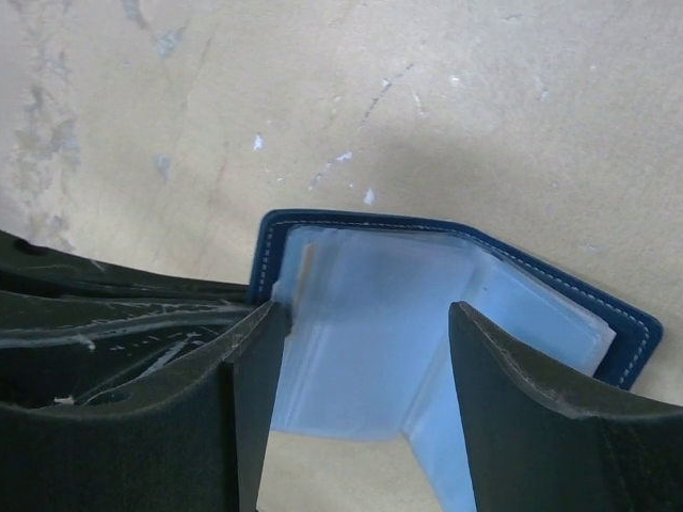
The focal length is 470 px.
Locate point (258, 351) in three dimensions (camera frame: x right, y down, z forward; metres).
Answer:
(-0.020, 0.023, 0.115)

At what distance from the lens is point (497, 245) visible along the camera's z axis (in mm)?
175

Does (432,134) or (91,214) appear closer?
(432,134)

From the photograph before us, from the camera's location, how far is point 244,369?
0.103 m

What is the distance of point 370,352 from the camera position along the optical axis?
0.591ft

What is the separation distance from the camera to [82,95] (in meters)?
0.328

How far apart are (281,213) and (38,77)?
31.2 cm

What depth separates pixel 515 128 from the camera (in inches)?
6.45

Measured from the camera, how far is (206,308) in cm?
15.2

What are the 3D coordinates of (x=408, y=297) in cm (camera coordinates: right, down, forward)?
(2.5, 1.5, 17.4)

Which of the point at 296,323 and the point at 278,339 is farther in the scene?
the point at 296,323

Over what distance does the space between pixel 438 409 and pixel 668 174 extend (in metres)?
0.119

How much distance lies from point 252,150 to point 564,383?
201 millimetres

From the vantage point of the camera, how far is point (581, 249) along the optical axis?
0.518 feet

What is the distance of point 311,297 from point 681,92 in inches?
5.28

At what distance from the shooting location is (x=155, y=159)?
0.294 m

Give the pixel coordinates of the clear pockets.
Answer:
[380,277]

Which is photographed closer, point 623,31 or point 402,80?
point 623,31
